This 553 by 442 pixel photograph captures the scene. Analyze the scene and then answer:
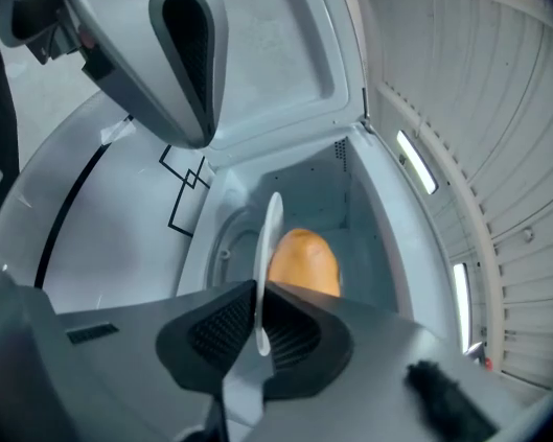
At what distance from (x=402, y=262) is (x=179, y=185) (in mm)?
251

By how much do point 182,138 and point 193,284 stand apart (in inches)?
5.59

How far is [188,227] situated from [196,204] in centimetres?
3.8

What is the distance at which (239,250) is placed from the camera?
9.12 inches

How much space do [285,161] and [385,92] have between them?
3.58 m

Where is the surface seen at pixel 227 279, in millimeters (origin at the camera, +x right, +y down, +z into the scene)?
(-61, 75, 191)

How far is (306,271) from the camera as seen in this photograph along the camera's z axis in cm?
12.5

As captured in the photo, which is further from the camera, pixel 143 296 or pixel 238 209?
pixel 238 209

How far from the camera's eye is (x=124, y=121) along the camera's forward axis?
4.27 inches

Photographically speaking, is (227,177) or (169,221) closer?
(169,221)

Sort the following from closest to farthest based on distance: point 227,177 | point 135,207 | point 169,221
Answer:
point 135,207, point 169,221, point 227,177

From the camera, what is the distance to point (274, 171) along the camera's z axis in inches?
9.43

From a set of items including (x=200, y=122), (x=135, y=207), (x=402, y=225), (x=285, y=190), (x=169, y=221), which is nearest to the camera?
(x=200, y=122)

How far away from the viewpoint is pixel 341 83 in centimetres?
12.8

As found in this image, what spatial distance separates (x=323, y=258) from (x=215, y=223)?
0.434 feet

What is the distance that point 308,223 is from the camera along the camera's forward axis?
393mm

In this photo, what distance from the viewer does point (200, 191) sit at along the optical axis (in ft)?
0.74

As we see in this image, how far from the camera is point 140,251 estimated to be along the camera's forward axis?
13.1cm

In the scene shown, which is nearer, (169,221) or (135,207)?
(135,207)

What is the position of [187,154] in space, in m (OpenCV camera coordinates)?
(-0.134, -0.100, 0.203)

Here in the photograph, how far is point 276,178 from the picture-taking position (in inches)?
10.08

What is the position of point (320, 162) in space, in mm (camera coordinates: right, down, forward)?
(65, -83, 216)

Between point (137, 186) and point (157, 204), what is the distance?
0.104 feet
